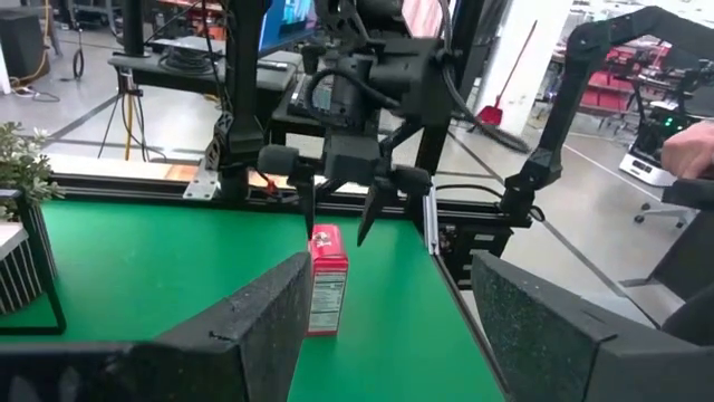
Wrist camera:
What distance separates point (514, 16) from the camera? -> Its depth is about 411.6 centimeters.
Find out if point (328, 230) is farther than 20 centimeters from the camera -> yes
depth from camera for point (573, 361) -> 6.3 centimeters or so.
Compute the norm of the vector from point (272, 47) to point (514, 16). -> Close to 412.0 centimeters.
